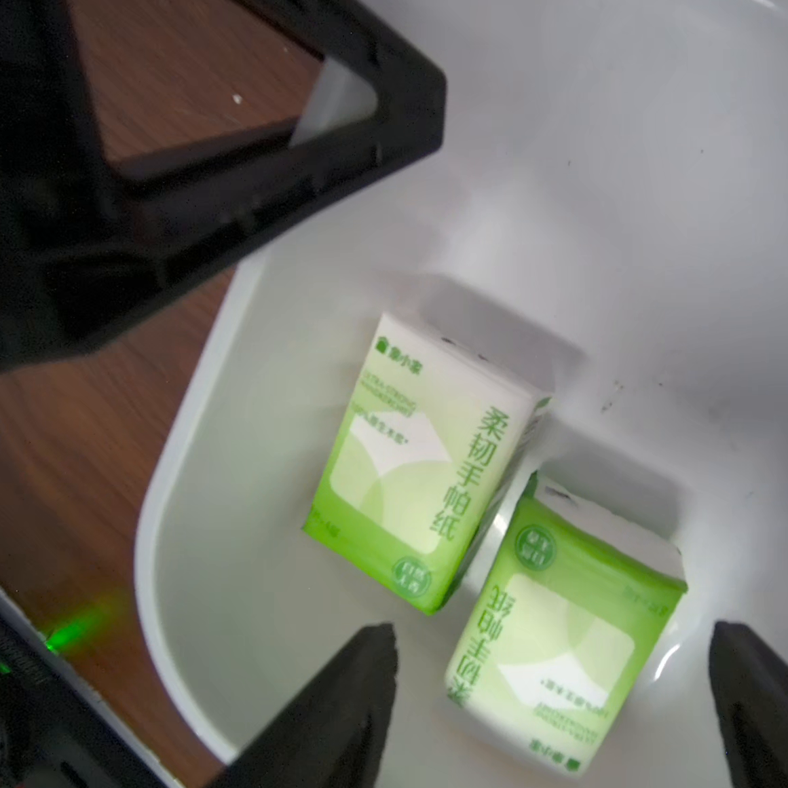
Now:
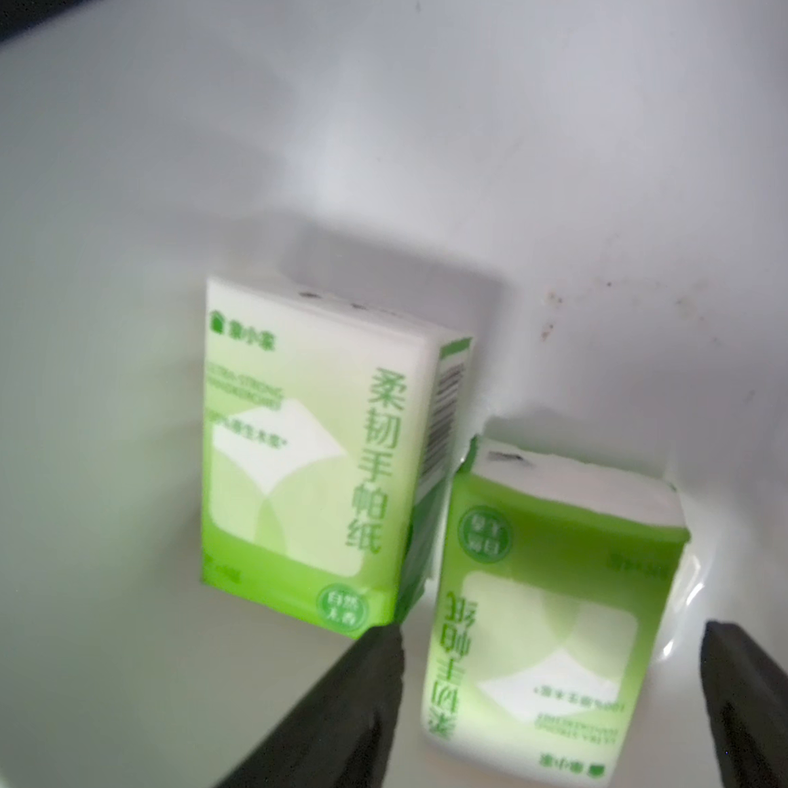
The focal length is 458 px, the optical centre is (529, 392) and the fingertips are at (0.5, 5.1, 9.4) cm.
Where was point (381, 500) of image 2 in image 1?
[465, 501]
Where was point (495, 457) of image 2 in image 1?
[550, 491]
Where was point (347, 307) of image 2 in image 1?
[475, 356]
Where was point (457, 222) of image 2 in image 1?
[560, 311]
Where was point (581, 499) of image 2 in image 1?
[610, 540]
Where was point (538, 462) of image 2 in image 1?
[581, 504]
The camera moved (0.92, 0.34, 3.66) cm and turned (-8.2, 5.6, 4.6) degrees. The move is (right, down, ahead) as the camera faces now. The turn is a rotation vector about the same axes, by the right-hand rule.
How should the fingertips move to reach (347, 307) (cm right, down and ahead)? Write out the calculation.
In image 1: (475, 356)
Lens distortion: small
Corrected for the turn = (475, 356) rotated by (8.2, -5.6, -4.6) degrees = (422, 294)
Disparity in x = 422 - 347 = 75 px
Pixels from centre = 422 - 529 = -107 px
Depth = (focal length * move right - pixels from centre * move ahead) / disparity = (458 * 0.92 - (-107) * 3.66) / 75 = (421.36 - (-391.62)) / 75 = 812.98 / 75 = 10.8 cm
Right of the camera = (x - centre x) * depth / focal length = (347 - 529) * 10.8 / 458 = -4.3 cm
Down from the camera = (y - centre y) * depth / focal length = (307 - 392) * 10.8 / 458 = -2.0 cm
From the fingertips = (right, down, depth) - fingertips = (-4.3, -2.0, 10.8) - (0.5, 5.1, 9.4) = (-4.8, -7.1, 1.4) cm
Is that point where the fingertips would close? no
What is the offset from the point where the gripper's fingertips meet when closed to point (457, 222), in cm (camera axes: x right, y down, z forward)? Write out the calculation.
In image 1: (560, 311)
Lens distortion: small, but non-square pixels can throw off triangulation
Depth: about 11.6 cm
Right of the camera: about -1.8 cm
Down from the camera: about -4.0 cm
From the fingertips = (right, down, depth) - fingertips = (-1.8, -4.0, 11.6) - (0.5, 5.1, 9.4) = (-2.3, -9.1, 2.2) cm
Is that point where the fingertips would close? no
